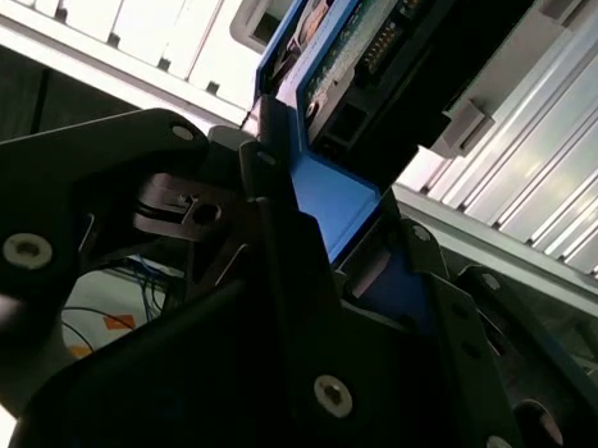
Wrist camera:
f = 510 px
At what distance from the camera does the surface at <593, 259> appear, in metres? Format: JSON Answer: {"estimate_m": 0.487}
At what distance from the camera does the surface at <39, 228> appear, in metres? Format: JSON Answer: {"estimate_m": 0.071}
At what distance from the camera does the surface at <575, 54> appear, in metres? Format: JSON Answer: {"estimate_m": 0.373}
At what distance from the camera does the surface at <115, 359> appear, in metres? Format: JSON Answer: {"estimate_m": 0.063}
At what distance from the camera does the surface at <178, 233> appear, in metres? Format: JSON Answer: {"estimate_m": 0.111}
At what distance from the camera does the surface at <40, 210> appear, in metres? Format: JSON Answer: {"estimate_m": 0.073}
